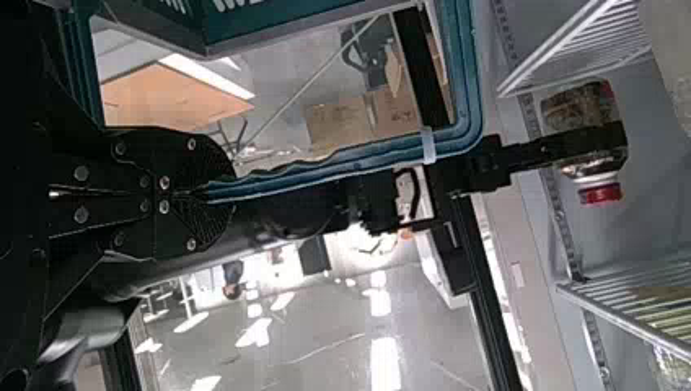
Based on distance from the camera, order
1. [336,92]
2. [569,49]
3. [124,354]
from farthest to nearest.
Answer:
1. [336,92]
2. [124,354]
3. [569,49]

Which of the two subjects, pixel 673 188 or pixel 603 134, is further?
pixel 673 188

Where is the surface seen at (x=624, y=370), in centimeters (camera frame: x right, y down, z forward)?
(38.9, 24.7, 48.8)

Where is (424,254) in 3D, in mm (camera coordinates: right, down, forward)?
(122, 95, 548)

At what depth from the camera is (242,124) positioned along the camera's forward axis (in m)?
0.598

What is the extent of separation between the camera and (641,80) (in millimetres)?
497

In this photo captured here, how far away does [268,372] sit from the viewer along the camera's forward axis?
1.848ft

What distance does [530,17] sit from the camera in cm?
51.1

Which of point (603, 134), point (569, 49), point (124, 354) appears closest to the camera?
point (603, 134)

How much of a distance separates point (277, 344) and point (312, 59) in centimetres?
46.9

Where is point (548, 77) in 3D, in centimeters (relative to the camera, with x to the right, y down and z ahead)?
(27.3, -15.7, 47.2)

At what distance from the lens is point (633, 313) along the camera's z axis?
0.376 metres

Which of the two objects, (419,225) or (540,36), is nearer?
(419,225)

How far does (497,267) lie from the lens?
518 millimetres

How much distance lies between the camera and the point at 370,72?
1.895 ft

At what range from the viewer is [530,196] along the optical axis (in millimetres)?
507

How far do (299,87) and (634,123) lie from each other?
0.503 m

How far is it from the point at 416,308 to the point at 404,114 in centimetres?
30.8

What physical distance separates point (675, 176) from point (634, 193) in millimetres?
58

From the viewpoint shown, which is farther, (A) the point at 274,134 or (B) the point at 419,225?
(A) the point at 274,134

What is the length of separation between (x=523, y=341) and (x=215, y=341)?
472 mm

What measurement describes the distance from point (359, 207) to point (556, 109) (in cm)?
24.7

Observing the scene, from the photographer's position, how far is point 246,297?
1.870 feet
